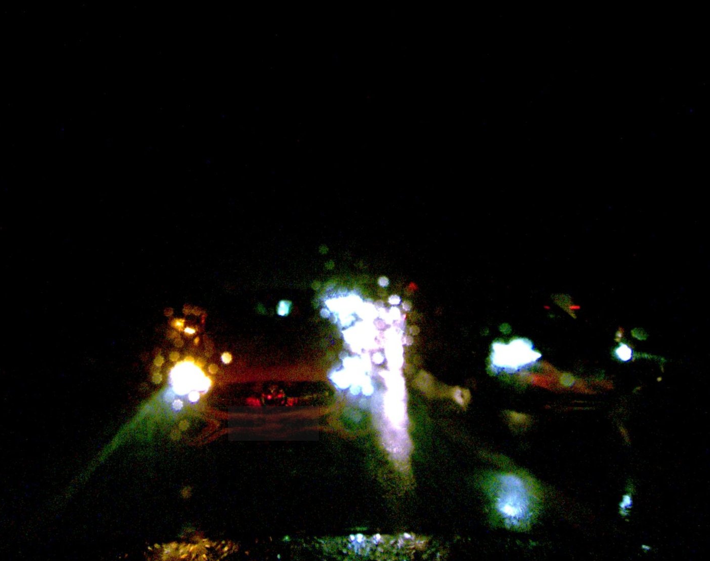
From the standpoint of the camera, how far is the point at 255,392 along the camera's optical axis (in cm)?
364

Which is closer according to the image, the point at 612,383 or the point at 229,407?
the point at 229,407

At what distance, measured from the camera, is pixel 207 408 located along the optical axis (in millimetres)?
3605

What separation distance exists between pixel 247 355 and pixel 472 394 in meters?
2.81

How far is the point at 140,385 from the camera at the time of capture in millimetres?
7120

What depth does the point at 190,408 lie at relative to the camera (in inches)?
150

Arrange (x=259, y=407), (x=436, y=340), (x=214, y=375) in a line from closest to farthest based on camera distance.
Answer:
(x=259, y=407)
(x=214, y=375)
(x=436, y=340)

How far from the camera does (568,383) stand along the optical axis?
4974 mm

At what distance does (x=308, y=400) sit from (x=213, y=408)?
760mm

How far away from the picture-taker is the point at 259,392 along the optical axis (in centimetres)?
367

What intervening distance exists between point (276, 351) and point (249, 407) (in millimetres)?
1031

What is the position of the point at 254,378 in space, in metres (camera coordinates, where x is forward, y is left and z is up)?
(3.81, 0.84, -0.83)

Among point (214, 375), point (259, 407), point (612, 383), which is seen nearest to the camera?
point (259, 407)

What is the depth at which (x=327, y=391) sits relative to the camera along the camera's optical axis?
387 cm

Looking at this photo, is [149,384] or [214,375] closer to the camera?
[214,375]

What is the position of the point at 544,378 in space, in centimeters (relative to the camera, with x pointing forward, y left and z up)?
(498, -194, -102)

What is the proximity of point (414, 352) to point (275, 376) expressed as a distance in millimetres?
4080

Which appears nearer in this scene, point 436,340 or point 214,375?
point 214,375

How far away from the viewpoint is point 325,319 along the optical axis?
5401mm

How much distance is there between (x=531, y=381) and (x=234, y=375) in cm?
309

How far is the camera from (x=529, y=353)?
5191mm

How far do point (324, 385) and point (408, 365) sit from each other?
14.6ft

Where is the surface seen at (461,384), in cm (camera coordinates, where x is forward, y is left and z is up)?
(595, -133, -131)
